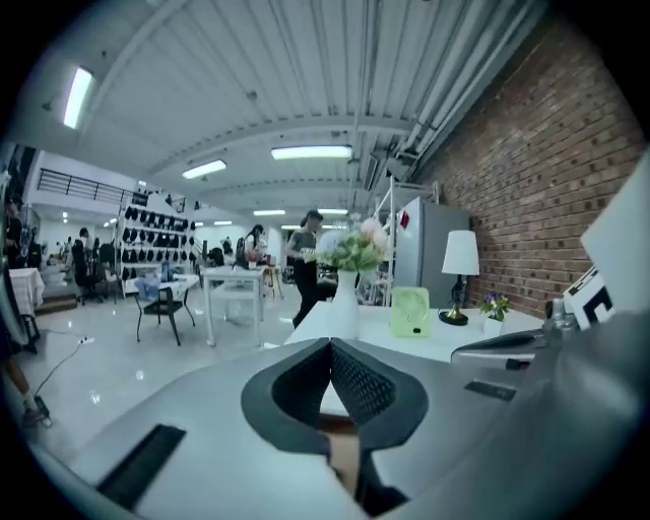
Which object, the spot at pixel (x=261, y=330) or the spot at pixel (x=363, y=232), has more distance to the camera?

spot at pixel (x=261, y=330)

What's the camera's distance to the spot at pixel (x=448, y=294) in m? Round it.

1.1

Compare the depth of the spot at pixel (x=420, y=220) and the spot at pixel (x=304, y=158). Which is farther?

spot at pixel (x=304, y=158)

What's the straight distance from the spot at pixel (x=261, y=330) over to the spot at pixel (x=412, y=173) in m? Round it.

3.4

